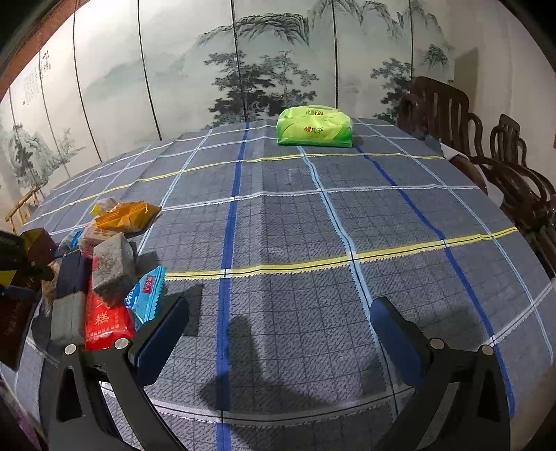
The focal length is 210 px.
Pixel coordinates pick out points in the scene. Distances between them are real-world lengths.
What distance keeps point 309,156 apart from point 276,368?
0.304 metres

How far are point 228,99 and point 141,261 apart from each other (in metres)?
0.999

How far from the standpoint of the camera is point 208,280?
0.165 m

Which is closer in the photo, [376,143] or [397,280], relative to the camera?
[397,280]

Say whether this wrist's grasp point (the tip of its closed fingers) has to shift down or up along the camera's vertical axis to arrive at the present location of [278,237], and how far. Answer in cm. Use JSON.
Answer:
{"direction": "up", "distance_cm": 3.4}

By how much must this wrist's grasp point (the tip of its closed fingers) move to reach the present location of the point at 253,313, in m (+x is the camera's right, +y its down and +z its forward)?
(-0.019, 0.018, 0.013)

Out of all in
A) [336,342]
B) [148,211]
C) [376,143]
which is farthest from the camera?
[376,143]

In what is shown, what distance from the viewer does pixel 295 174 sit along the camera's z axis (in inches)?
11.16

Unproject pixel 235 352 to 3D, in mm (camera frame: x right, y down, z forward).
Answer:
(-28, 76, 122)

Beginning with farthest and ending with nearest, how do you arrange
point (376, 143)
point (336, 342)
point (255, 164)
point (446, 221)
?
point (376, 143), point (255, 164), point (446, 221), point (336, 342)

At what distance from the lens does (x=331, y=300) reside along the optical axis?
0.477 ft

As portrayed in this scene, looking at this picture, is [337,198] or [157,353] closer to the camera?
[157,353]

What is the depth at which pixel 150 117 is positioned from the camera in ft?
2.906

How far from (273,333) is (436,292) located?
134 mm

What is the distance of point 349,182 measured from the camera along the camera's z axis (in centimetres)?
26.2

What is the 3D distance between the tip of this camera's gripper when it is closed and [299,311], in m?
0.025

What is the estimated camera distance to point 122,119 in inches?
33.33

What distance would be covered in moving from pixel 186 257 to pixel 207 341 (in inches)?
3.44

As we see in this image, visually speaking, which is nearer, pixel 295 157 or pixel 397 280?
pixel 397 280

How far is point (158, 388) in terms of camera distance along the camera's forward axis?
0.099 metres

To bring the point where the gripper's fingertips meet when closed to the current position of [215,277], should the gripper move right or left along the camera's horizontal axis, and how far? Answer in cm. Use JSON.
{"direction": "left", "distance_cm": 5.3}

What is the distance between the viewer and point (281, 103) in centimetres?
94.4

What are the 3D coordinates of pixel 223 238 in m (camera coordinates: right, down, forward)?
(-0.053, 0.003, 0.201)

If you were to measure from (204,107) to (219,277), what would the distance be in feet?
3.463

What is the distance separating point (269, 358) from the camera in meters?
0.118

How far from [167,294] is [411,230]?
0.237m

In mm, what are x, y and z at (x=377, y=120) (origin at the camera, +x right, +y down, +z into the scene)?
(301, -350, 536)
